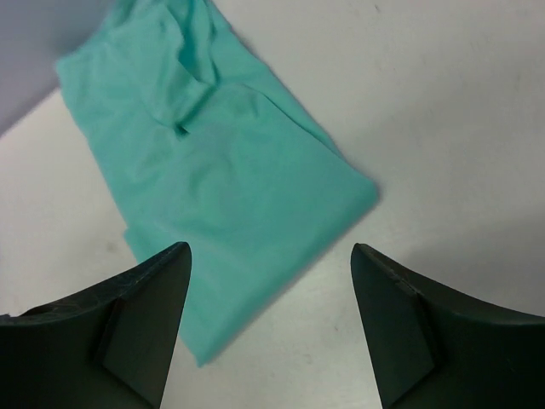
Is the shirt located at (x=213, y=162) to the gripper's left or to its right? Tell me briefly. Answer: The lateral correction needed for the shirt located at (x=213, y=162) is to the left.
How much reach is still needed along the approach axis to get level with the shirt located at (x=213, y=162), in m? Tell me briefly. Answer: The approach depth from the fingertips to the shirt located at (x=213, y=162) is about 0.148 m.
